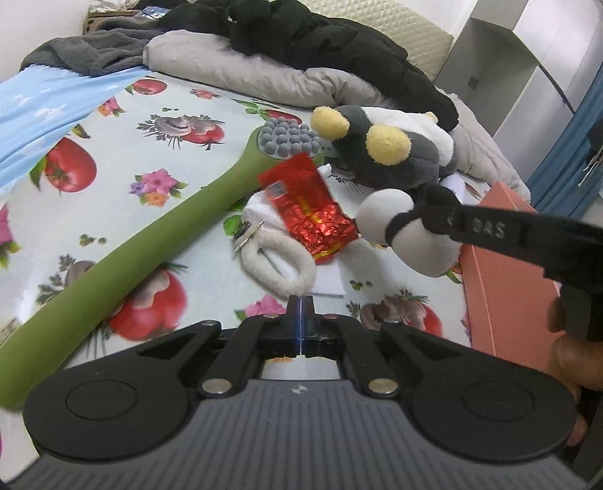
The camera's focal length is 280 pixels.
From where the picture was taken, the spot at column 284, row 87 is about 49.4 cm away.
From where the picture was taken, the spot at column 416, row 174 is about 35.0 cm away.
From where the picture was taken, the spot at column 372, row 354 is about 7.3 cm away.
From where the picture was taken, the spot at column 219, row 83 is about 47.3 cm away.
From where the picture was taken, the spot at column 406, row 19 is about 134.2 cm away.
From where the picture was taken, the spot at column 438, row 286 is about 31.3 cm away.
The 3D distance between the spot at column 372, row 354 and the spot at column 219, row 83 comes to 54.9 cm.
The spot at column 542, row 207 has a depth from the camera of 170.5 cm.
